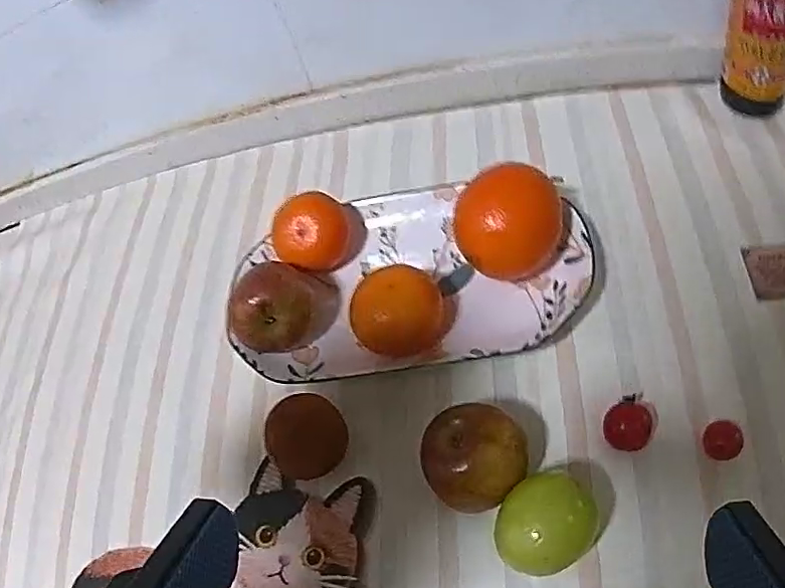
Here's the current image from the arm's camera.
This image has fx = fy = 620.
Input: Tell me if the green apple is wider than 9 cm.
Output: no
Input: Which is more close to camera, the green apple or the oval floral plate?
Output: The green apple is closer to the camera.
